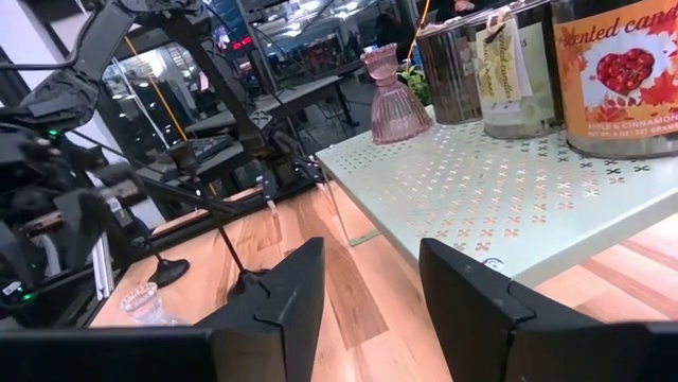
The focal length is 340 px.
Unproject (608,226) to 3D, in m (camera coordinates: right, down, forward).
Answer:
(0.116, 0.015, 0.150)

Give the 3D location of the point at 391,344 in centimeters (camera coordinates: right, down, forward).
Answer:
(3.9, 13.3, 30.1)

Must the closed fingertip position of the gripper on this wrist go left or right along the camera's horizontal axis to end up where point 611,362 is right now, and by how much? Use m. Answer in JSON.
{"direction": "right", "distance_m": 0.021}

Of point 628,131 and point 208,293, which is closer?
point 628,131

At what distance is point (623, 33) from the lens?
6.33 inches

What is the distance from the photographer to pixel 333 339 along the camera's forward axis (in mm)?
329

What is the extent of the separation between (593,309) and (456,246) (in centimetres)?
18.0

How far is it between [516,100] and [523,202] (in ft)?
0.30

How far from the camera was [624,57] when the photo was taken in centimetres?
16.5

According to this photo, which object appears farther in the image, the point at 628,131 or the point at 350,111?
the point at 350,111

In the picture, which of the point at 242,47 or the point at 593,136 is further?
the point at 242,47

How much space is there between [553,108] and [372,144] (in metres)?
0.18

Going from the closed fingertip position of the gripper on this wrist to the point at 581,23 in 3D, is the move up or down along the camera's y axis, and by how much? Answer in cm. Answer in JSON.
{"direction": "up", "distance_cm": 10.4}

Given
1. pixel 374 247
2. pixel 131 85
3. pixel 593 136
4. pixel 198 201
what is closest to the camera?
pixel 593 136

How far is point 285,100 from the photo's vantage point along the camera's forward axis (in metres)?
1.24

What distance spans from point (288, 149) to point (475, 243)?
0.58 m

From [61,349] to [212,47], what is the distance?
25.57 inches

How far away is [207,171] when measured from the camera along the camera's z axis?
3.375ft

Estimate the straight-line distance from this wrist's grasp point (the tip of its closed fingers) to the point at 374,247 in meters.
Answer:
0.34

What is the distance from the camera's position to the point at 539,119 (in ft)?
0.81

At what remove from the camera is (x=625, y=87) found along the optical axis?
0.17m

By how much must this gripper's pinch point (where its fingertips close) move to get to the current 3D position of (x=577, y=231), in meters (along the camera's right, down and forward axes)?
(0.092, -0.001, 0.042)

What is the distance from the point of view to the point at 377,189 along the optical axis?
263mm

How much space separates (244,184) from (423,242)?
1055 millimetres

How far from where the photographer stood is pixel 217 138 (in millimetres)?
1195

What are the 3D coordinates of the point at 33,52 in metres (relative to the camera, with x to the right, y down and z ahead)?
(-2.402, -1.073, 2.597)

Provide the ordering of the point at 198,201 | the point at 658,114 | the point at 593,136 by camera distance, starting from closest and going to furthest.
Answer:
the point at 658,114
the point at 593,136
the point at 198,201
